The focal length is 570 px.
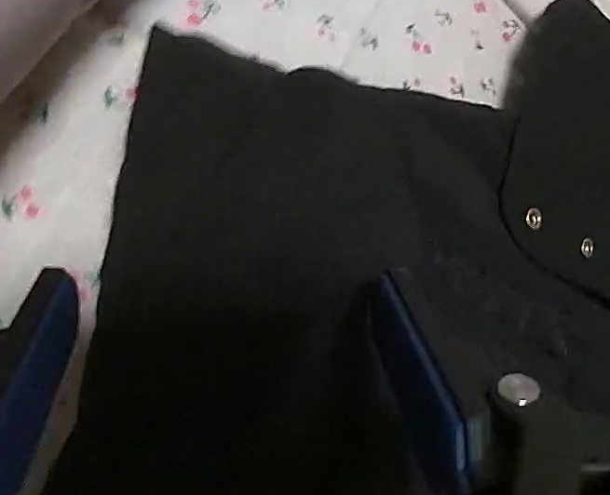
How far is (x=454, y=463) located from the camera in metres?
0.078

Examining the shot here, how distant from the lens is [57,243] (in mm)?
170

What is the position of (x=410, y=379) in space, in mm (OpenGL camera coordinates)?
(21, -26, -108)

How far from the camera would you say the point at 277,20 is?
22.9 cm

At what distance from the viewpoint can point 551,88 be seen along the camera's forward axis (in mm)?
290

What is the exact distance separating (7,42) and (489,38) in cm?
26.8

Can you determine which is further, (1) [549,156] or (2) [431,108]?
(1) [549,156]

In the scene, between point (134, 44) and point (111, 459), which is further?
point (134, 44)

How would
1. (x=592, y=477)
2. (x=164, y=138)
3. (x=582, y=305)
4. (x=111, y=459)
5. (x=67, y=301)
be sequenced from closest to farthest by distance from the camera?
(x=592, y=477), (x=67, y=301), (x=111, y=459), (x=164, y=138), (x=582, y=305)

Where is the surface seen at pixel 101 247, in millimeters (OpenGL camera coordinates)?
(-65, -1, -178)

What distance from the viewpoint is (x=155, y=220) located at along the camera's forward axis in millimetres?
173

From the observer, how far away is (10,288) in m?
0.160

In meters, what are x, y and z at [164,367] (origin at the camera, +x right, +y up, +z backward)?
(-0.040, -0.036, -0.162)

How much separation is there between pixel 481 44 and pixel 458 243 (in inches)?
5.30

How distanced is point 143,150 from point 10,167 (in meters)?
0.045

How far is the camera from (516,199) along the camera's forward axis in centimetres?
25.3

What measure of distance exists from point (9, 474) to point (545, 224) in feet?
0.813

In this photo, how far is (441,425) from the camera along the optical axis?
0.282 ft

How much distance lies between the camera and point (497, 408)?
0.082 metres

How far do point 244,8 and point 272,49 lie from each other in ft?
0.069

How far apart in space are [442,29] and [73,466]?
0.266 meters

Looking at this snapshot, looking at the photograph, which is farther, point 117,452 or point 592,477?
point 117,452

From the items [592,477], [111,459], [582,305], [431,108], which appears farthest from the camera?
[582,305]
